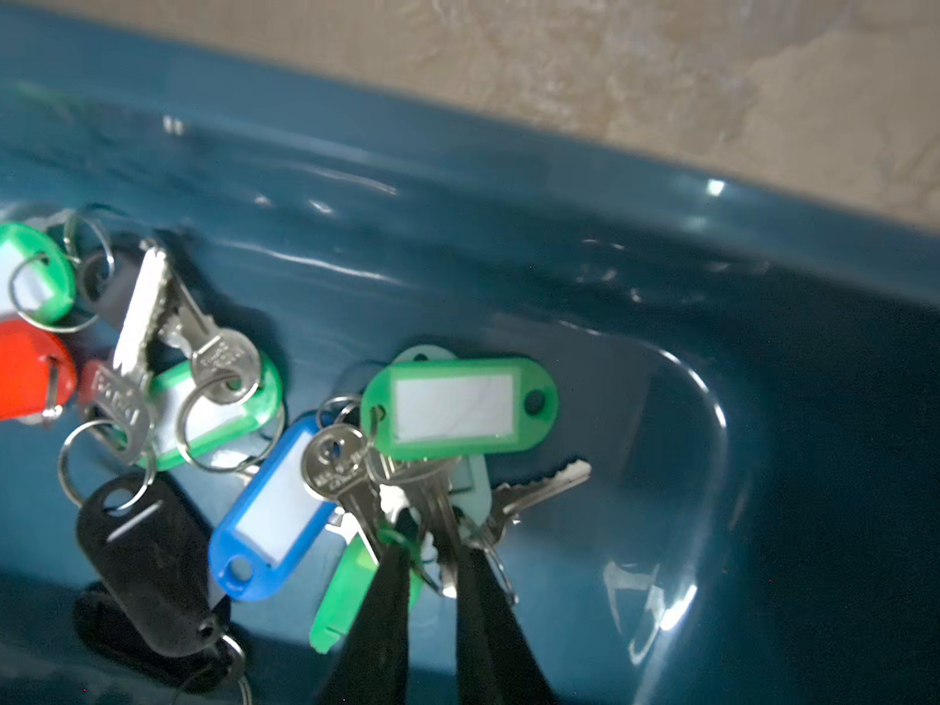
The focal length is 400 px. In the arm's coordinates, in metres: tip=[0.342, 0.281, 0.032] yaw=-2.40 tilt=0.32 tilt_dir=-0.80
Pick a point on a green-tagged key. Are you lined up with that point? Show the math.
Green-tagged key: at (348, 588)
Spot straight below the gripper: (435, 568)
Error right in the picture: about -0.024 m
Error up in the picture: about -0.010 m
Picture right, in the arm's axes = (cos(yaw), sin(yaw)) = (cos(-2.40), sin(-2.40)) = (-0.737, -0.675)
Picture up, in the arm's axes = (-sin(yaw), cos(yaw)) = (0.675, -0.737)
Move = error right * picture right + error up * picture up = -0.024 * (-0.737, -0.675) + (-0.010) * (0.675, -0.737) = (0.011, 0.024) m
Target = tip + move = (0.342, 0.281) + (0.011, 0.024) = (0.353, 0.305) m
Length of the move = sqrt(0.011^2 + 0.024^2) = 0.026 m
Lined up (within 0.02 m)? 0.026 >= 0.02, so no
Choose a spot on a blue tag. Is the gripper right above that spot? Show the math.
Blue tag: at (265, 534)
Spot straight below the gripper: (435, 568)
Error right in the picture: about -0.045 m
Error up in the picture: about 0.004 m
Picture right, in the arm's axes = (cos(yaw), sin(yaw)) = (cos(-2.40), sin(-2.40)) = (-0.737, -0.675)
Picture up, in the arm's axes = (-sin(yaw), cos(yaw)) = (0.675, -0.737)
Move = error right * picture right + error up * picture up = -0.045 * (-0.737, -0.675) + 0.004 * (0.675, -0.737) = (0.036, 0.027) m
Target = tip + move = (0.342, 0.281) + (0.036, 0.027) = (0.378, 0.308) m
Length of the move = sqrt(0.036^2 + 0.027^2) = 0.045 m
Lined up (within 0.02 m)? 0.045 >= 0.02, so no
